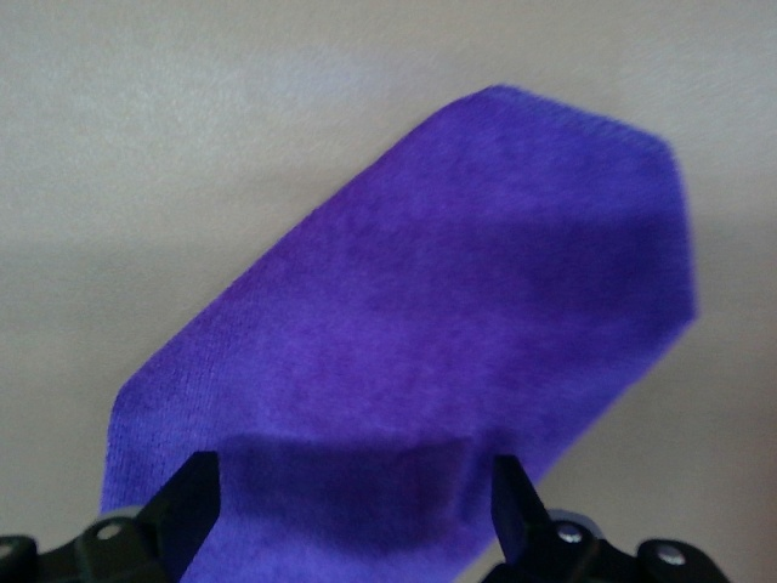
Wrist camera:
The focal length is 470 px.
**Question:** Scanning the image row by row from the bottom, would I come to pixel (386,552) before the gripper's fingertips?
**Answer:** Yes.

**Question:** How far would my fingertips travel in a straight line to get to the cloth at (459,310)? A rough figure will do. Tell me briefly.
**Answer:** Distance from the fingertips to the cloth: 6 cm.

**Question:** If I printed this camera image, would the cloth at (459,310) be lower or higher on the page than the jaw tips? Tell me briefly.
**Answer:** The cloth at (459,310) is higher in the camera image.

